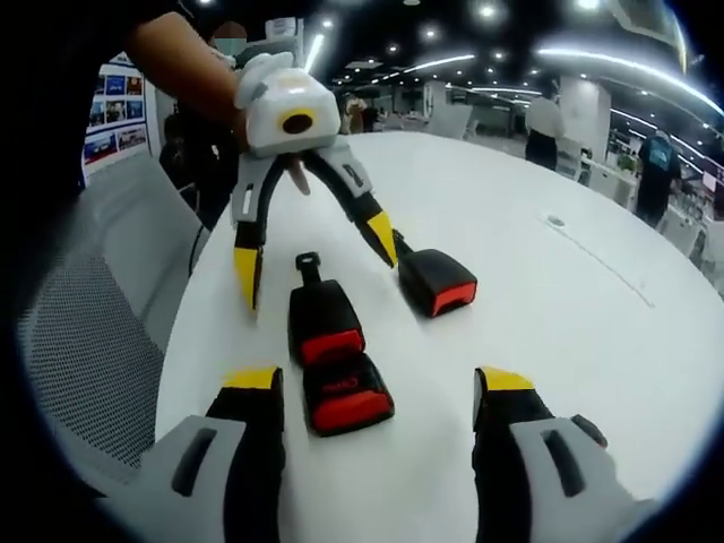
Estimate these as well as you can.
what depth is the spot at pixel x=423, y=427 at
13.5 cm
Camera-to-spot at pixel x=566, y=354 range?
15.9 cm
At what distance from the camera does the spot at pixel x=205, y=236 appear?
38.3 cm
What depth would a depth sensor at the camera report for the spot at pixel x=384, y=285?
26.0 cm
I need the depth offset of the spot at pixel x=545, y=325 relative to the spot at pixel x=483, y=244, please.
-13.0 cm
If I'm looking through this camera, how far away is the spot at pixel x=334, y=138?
17.3 cm
